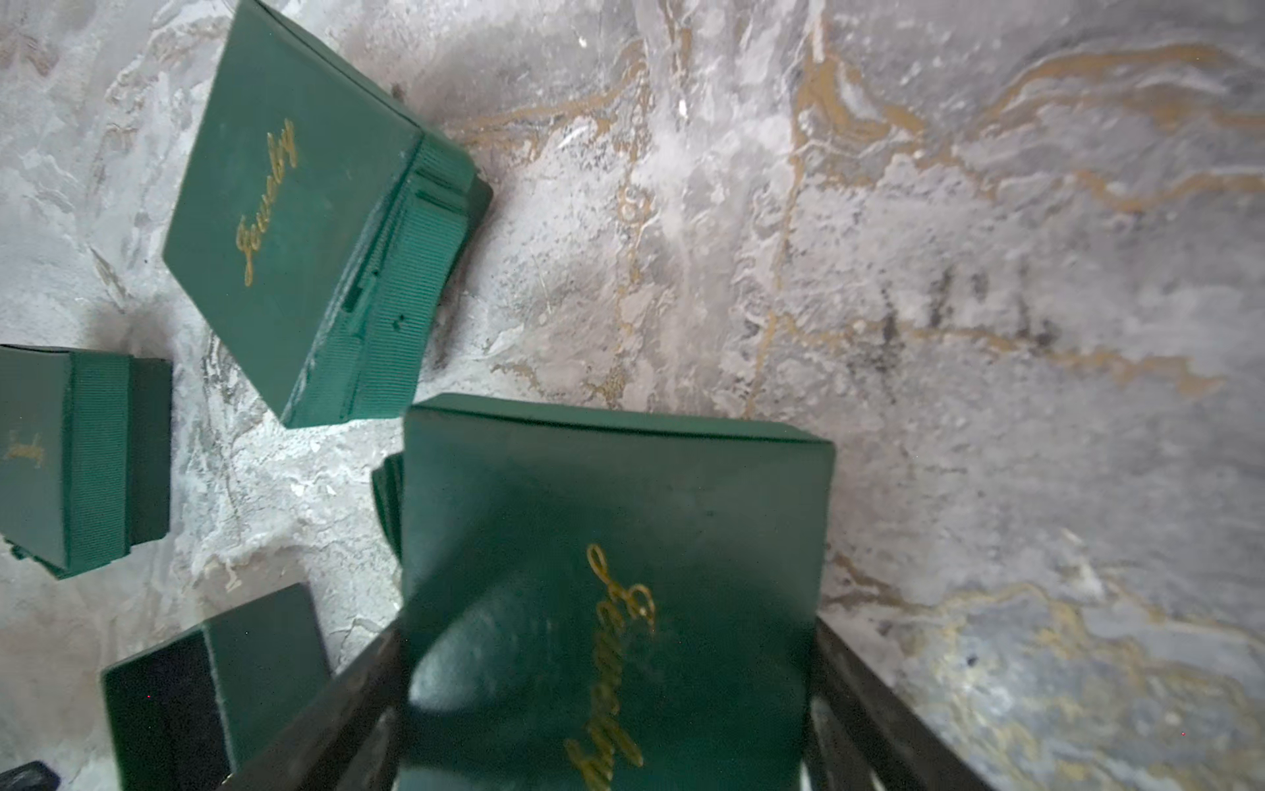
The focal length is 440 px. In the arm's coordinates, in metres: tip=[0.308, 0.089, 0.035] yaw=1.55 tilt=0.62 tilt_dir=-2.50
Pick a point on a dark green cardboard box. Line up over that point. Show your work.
Dark green cardboard box: pixel (613, 545)
Spot straight below the gripper: (610, 642)
Offset right in the picture ≈ 0.006 m
Offset up in the picture ≈ 0.023 m
Picture right, in the arm's axes = (cos(yaw), sin(yaw)) = (cos(1.55), sin(1.55)) = (0.021, 1.000)
Picture up, in the arm's axes = (-sin(yaw), cos(yaw)) = (-1.000, 0.021)
Move = offset right × picture right + offset up × picture up = 0.006 × (0.021, 1.000) + 0.023 × (-1.000, 0.021) = (-0.023, 0.006) m
Target = tip + move = (0.308, 0.089) + (-0.023, 0.006) = (0.285, 0.095) m
Distance to move = √((-0.023)² + 0.006²) = 0.024 m
Lined up to begin with (within 0.02 m)? 0.024 ≥ 0.02, so no
